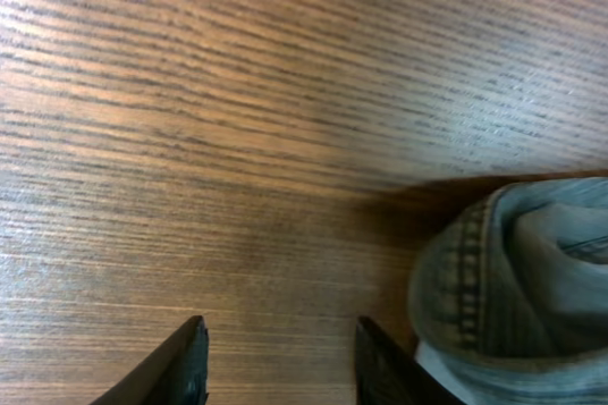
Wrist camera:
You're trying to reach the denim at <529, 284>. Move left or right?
right
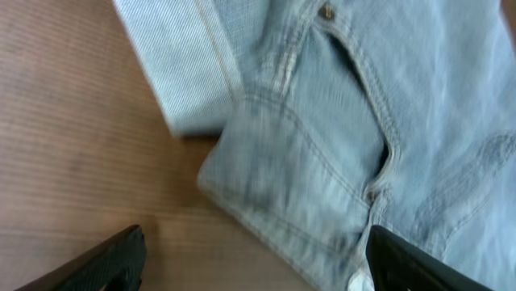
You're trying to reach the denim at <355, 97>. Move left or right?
right
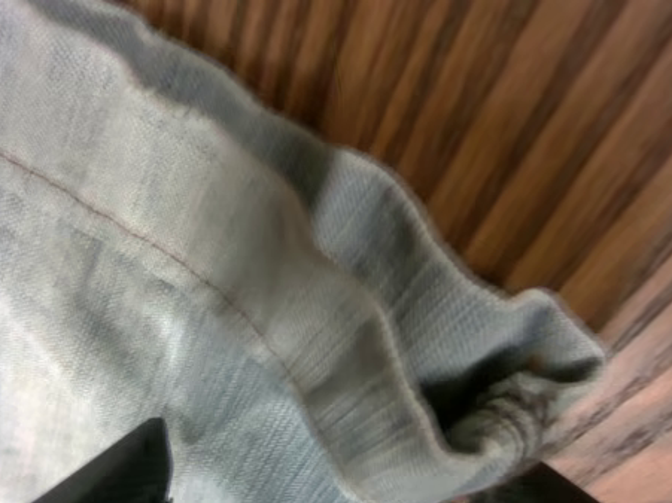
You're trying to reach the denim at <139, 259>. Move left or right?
left
